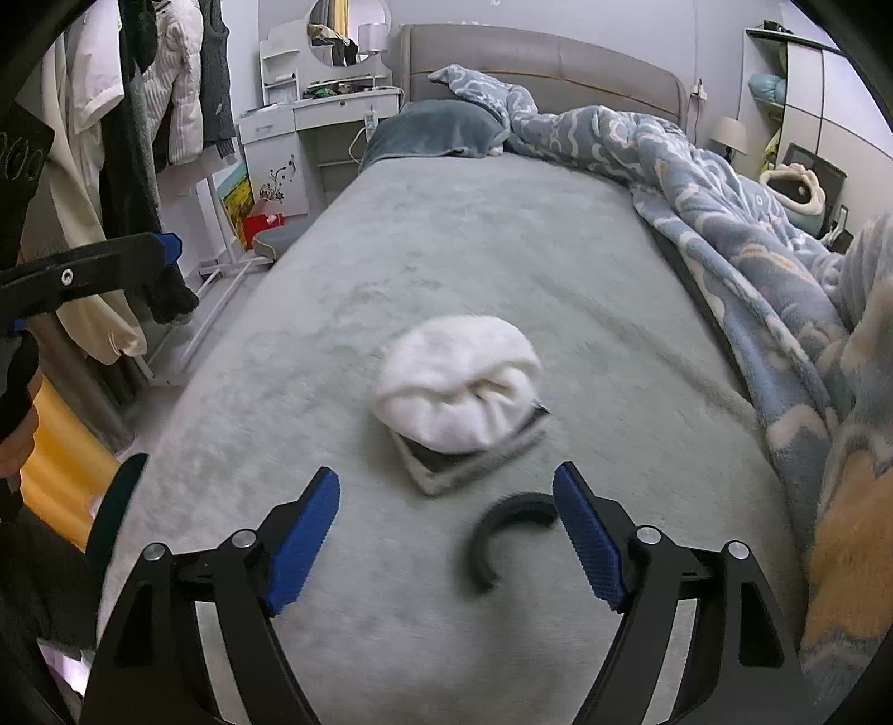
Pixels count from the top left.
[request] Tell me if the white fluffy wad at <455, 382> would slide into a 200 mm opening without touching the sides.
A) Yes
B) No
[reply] A
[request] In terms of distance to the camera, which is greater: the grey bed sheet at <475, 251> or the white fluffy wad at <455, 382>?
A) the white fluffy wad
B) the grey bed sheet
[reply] B
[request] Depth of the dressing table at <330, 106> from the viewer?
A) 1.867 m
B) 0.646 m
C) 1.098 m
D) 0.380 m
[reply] C
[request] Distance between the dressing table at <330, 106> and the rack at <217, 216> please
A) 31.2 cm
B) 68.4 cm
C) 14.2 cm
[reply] B
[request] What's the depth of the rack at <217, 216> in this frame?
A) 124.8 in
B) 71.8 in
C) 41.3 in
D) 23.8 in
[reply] C
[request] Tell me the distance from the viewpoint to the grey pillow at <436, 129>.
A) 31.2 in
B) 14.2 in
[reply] A
